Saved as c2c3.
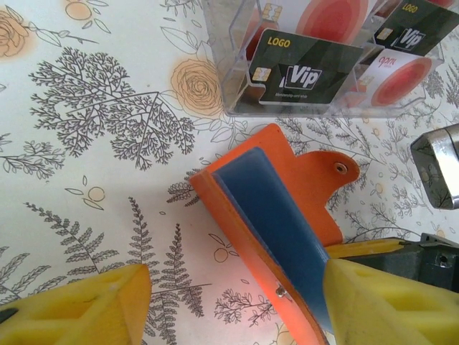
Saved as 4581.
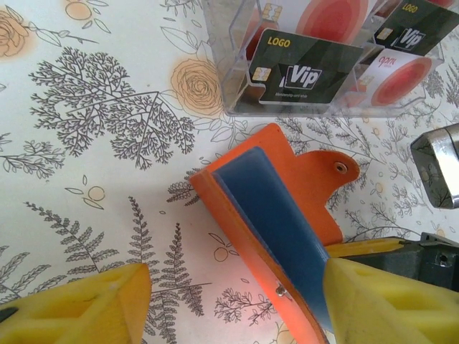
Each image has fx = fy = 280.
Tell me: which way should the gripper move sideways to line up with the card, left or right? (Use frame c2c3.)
Right

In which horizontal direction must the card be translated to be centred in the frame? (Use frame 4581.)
Left

